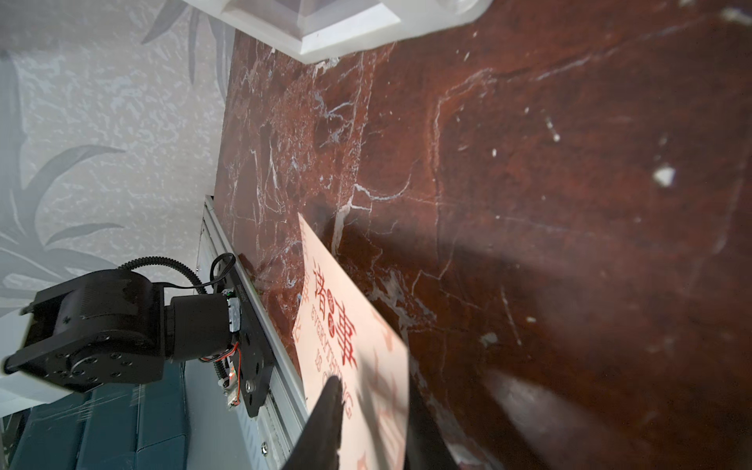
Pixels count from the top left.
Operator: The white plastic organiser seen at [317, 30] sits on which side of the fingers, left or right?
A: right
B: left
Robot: B: left
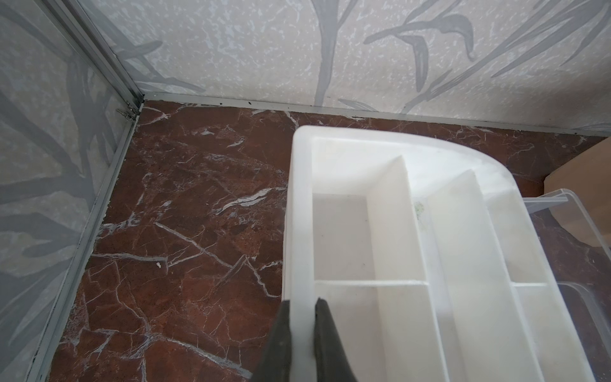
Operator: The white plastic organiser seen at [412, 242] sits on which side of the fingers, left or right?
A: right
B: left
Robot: A: right
